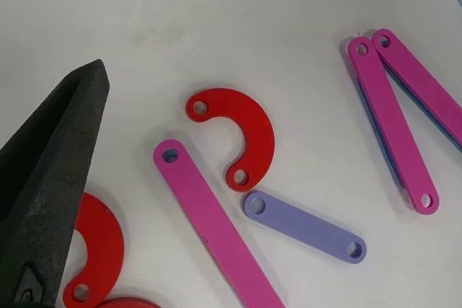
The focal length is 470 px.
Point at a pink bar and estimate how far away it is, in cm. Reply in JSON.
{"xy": [198, 203], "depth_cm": 27.5}
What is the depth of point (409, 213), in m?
0.319
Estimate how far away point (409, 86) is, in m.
0.329
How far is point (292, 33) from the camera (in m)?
0.327
